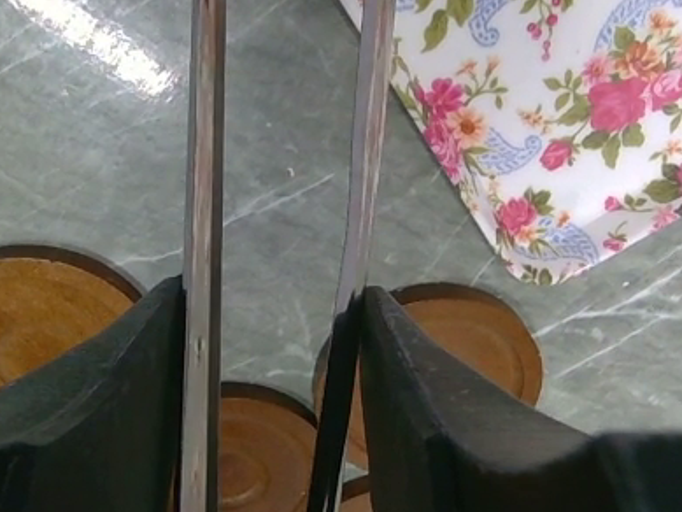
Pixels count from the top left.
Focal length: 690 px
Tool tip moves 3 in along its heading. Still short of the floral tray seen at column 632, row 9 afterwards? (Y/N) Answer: Y
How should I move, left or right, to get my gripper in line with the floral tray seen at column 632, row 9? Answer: right
